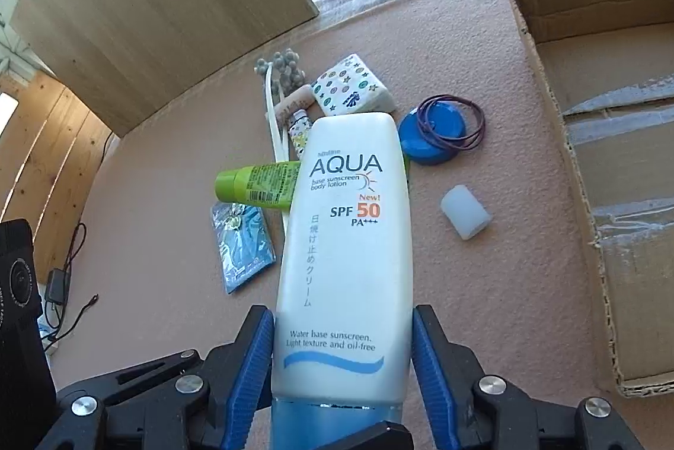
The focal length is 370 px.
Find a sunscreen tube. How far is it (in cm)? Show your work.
Pixel: (345, 289)
Opposite edges: (279, 285), (412, 291)
Size in the image = √((412 - 279)² + (291 - 285)²) = 133 px
True size ≈ 4.4 cm
Distance from the camera = focal length · true size / size in the image = 370 · 4.4 / 133 = 12.2 cm
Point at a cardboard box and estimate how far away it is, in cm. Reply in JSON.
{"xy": [645, 109], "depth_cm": 16.9}
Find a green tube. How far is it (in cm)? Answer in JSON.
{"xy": [256, 184], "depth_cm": 28.1}
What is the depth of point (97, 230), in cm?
57.6
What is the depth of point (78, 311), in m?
0.50
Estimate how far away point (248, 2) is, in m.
0.43
